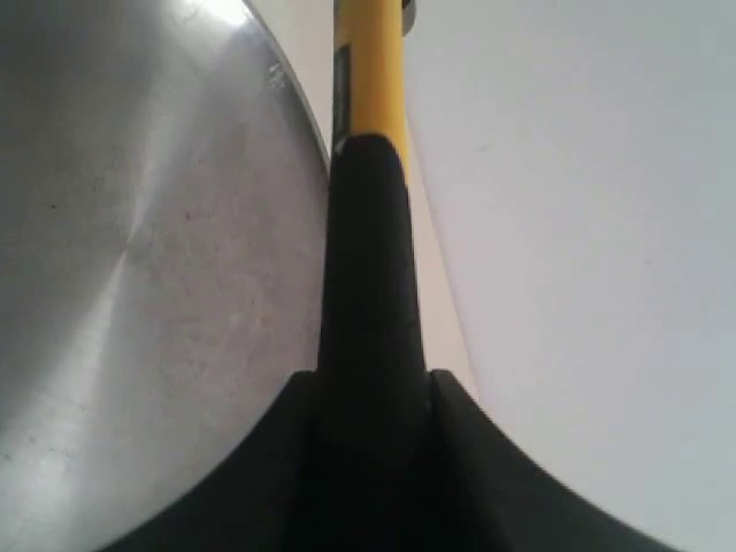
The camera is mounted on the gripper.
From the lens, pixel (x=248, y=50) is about 20.5 cm away.
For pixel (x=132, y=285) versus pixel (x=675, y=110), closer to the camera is pixel (x=132, y=285).
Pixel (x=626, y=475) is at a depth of 39.6 cm.
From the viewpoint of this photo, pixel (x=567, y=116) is 32.8 cm away.
